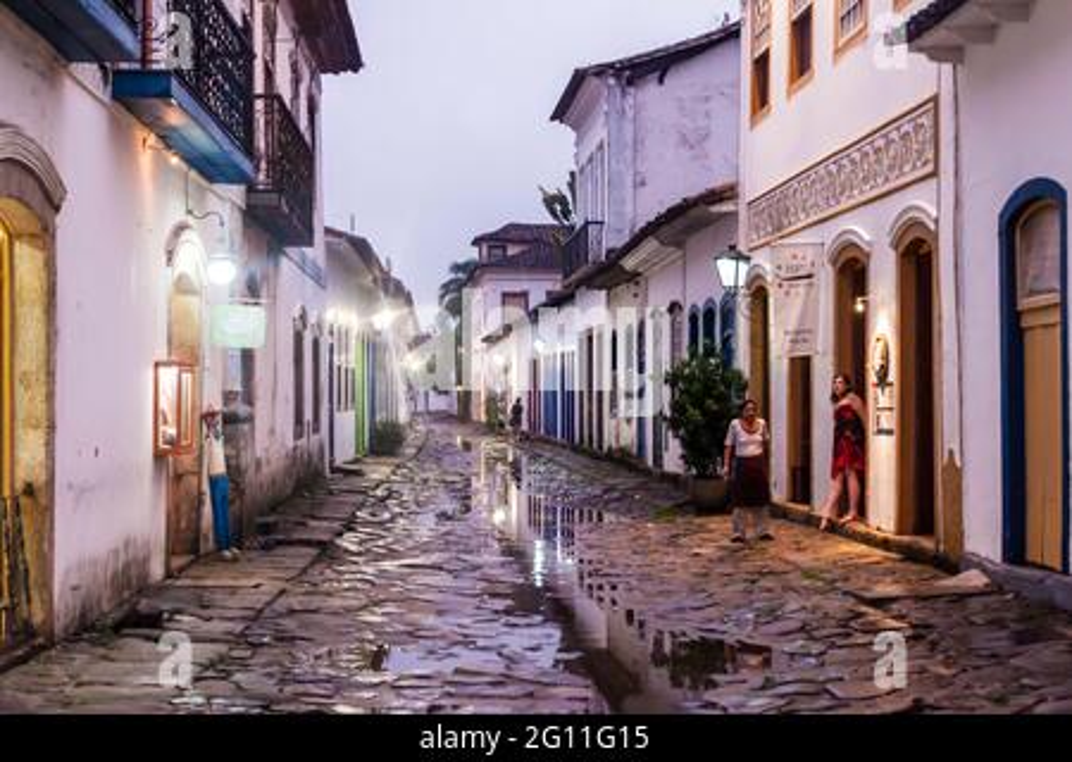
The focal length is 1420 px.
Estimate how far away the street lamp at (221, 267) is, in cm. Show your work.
Edge pixels: (221, 252), (221, 285)
Physical size ≈ 31.3 cm
Size in pixels = 285 − 252 = 33 px
Depth = focal length × physical size ÷ size in pixels = 1420 × 31.3 ÷ 33 = 1346.8 cm
